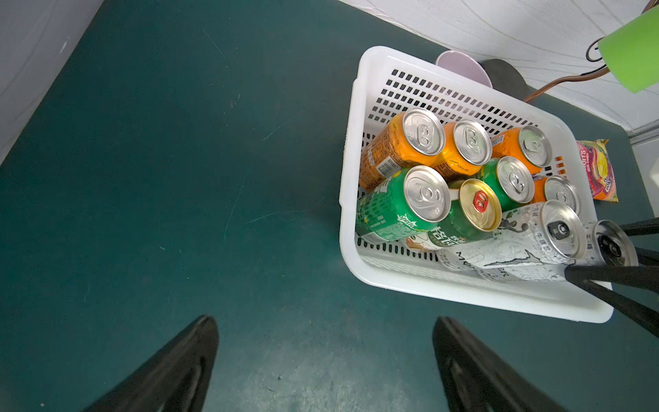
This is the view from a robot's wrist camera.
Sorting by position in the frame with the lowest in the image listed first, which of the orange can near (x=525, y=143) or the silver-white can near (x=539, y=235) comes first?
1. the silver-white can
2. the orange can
1
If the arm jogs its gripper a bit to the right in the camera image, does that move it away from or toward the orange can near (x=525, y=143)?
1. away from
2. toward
2
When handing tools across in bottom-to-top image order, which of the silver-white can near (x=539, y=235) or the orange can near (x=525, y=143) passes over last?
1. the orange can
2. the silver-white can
1
